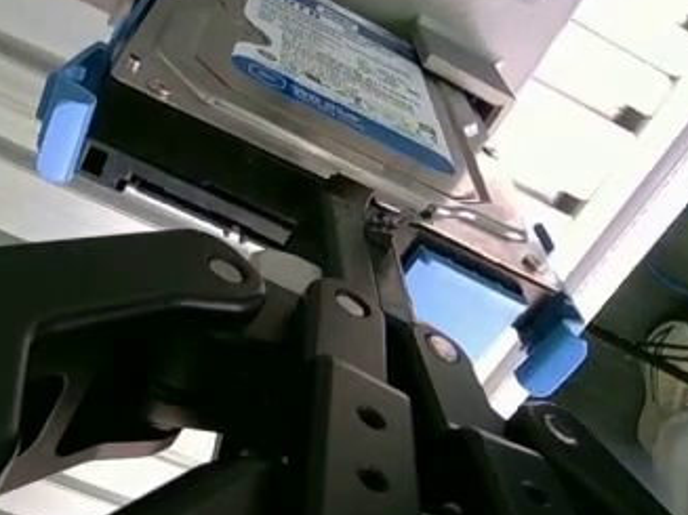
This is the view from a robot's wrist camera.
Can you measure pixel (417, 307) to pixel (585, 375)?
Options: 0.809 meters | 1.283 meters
1.283 meters
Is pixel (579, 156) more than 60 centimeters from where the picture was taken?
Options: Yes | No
No
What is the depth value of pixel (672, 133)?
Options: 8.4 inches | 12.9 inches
12.9 inches
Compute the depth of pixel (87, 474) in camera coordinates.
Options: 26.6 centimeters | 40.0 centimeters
40.0 centimeters
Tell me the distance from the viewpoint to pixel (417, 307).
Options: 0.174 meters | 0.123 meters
0.174 meters
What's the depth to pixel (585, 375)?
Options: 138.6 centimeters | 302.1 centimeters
138.6 centimeters
